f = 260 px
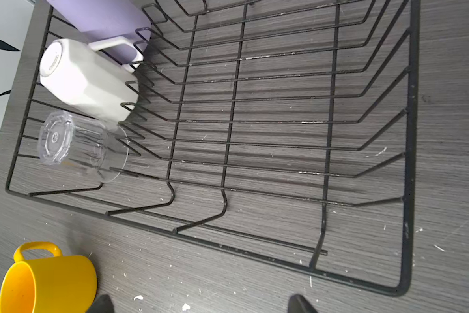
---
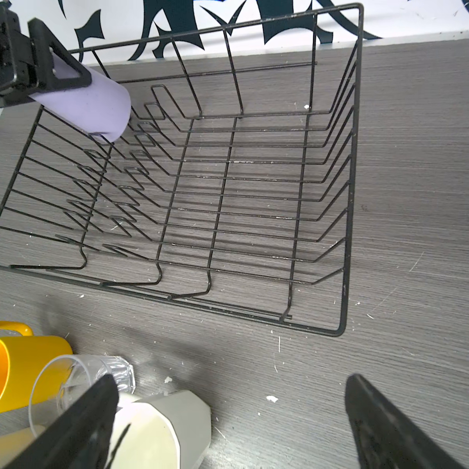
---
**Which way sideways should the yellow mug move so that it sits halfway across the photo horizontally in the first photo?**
Right

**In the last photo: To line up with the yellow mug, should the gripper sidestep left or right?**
Left

